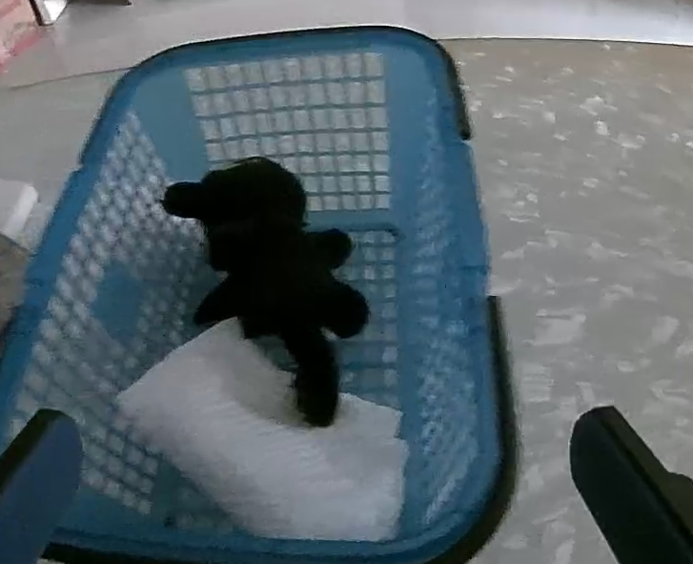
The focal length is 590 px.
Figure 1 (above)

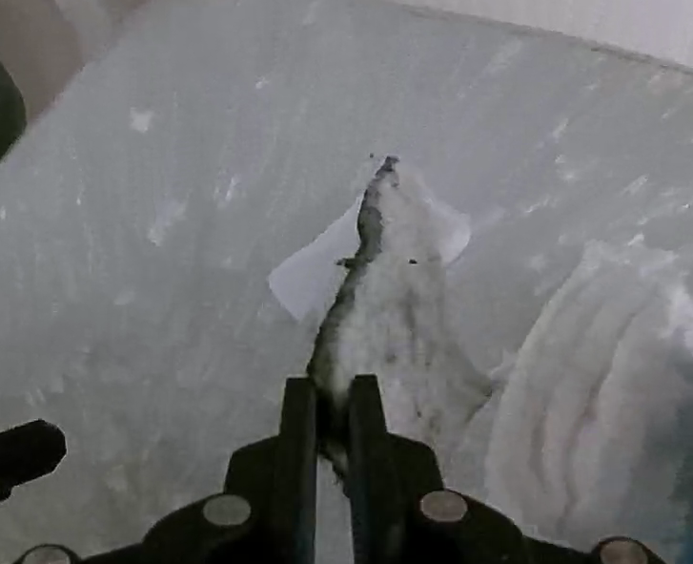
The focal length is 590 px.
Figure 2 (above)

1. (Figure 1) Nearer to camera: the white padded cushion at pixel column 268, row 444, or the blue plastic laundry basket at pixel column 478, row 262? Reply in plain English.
That's the blue plastic laundry basket.
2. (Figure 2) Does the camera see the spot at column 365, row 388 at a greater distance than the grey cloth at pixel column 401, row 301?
no
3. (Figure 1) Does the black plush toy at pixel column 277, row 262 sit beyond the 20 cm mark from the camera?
yes
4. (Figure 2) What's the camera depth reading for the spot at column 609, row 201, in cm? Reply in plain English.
Roughly 30.0 cm.
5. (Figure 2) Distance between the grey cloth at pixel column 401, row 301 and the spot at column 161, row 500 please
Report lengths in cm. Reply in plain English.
Approximately 18.2 cm.
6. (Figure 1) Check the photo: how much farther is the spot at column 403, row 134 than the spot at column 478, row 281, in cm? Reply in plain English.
Around 12.8 cm deeper.
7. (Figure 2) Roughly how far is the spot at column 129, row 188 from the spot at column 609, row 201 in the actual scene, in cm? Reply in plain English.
That's roughly 29.2 cm.
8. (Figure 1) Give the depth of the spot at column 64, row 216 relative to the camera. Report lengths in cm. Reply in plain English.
Close to 23.2 cm.
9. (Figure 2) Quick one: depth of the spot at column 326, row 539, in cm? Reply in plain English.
The spot at column 326, row 539 sits about 23.4 cm away.
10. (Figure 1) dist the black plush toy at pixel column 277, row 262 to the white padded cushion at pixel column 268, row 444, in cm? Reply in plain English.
roughly 9.4 cm
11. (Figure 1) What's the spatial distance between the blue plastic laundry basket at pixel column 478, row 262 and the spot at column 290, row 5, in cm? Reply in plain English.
140.3 cm or so.
